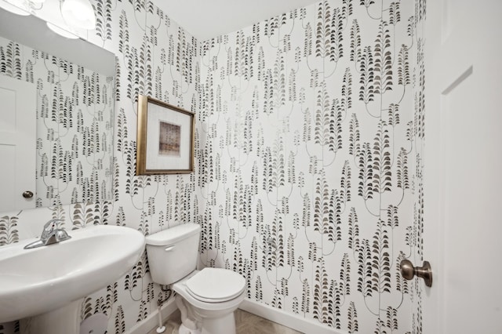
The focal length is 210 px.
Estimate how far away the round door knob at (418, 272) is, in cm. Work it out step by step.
Edges: (400, 273), (432, 273)
Physical size ≈ 9.6 cm
Apparent size = 432 - 400 = 32 px
Depth = focal length × physical size / apparent size = 210 × 9.6 / 32 = 63.0 cm
